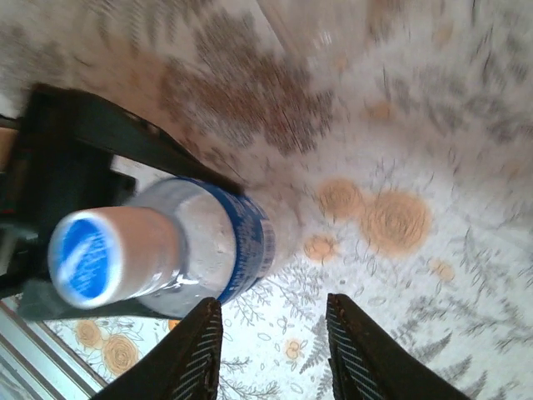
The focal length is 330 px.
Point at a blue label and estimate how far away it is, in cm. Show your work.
Location: (82, 272)
Edge pixels: (79, 295), (88, 220)
Size in pixels = √((88 - 79)² + (295 - 220)²) = 76 px
Actual size ≈ 2.2 cm
Distance = focal length · actual size / size in pixels = 330 · 2.2 / 76 = 9.6 cm
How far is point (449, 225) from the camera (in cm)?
21.5
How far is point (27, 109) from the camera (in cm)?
14.2
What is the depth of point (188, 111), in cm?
27.1
